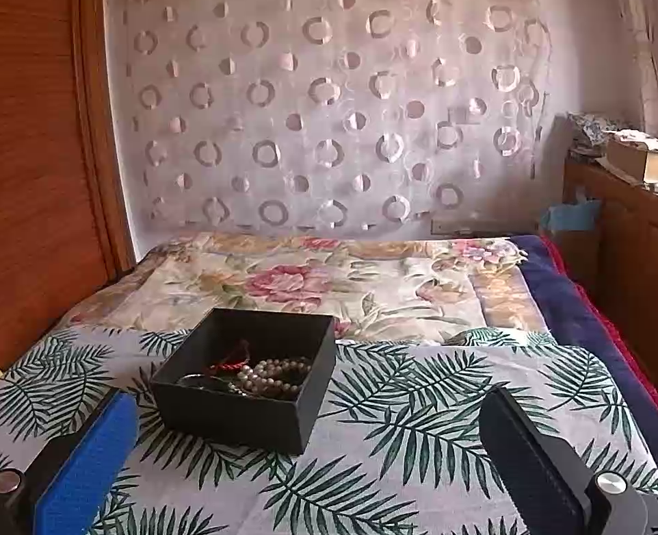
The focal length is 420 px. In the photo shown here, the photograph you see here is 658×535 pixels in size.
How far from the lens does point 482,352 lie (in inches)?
16.25

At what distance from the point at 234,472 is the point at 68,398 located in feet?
0.71

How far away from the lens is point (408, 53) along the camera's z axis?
6.149 feet

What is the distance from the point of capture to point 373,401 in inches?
14.17

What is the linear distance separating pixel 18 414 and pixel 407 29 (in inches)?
83.73

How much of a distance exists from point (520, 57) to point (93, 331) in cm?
216.5

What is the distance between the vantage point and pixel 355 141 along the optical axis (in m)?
2.08

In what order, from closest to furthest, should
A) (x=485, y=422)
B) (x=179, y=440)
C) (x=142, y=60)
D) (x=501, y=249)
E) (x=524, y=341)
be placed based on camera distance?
(x=485, y=422), (x=179, y=440), (x=524, y=341), (x=501, y=249), (x=142, y=60)

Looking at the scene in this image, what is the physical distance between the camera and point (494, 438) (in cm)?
9.6

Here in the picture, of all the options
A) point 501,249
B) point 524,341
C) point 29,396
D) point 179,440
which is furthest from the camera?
point 501,249

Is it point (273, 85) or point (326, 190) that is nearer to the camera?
point (273, 85)

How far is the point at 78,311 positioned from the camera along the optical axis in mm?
1021

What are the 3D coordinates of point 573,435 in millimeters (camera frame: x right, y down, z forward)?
(206, 138, 289)

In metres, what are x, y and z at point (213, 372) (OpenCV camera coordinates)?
(-0.108, 0.098, 0.378)

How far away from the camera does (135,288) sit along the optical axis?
1.18 m

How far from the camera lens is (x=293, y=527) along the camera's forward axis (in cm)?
24.3

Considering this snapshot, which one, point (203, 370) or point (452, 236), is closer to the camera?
point (203, 370)

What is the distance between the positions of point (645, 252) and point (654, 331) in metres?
0.30

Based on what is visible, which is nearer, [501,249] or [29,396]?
[29,396]

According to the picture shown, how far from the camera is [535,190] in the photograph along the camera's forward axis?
2033 millimetres

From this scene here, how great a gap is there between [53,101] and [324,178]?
4.609 ft

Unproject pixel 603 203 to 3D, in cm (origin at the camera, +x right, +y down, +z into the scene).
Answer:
(124.3, -29.3, 159.8)

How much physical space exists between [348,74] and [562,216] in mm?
1222
